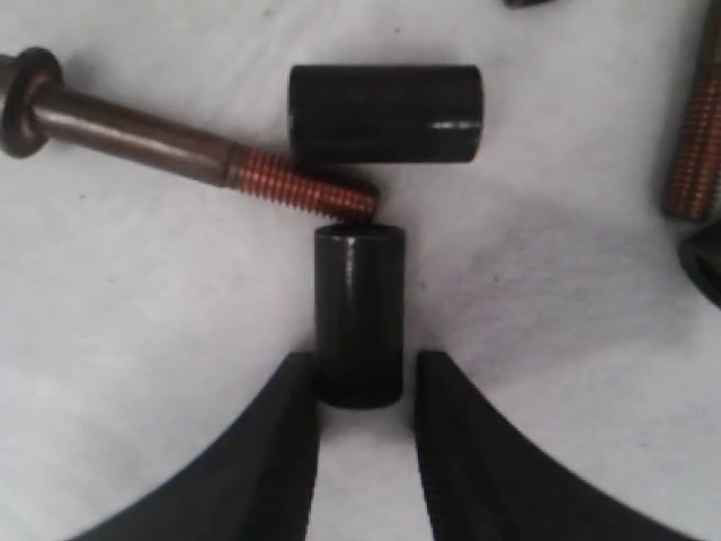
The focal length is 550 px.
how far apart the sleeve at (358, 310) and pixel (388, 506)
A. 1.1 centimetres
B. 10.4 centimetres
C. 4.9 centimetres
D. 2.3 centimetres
C

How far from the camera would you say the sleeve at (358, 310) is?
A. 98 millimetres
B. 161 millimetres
A

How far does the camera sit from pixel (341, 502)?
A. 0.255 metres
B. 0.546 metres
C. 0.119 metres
C

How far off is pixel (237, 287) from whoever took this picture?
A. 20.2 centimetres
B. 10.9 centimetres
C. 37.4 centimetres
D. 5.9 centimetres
B

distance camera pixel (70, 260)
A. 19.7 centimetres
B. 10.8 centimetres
B

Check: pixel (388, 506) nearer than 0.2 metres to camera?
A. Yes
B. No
A

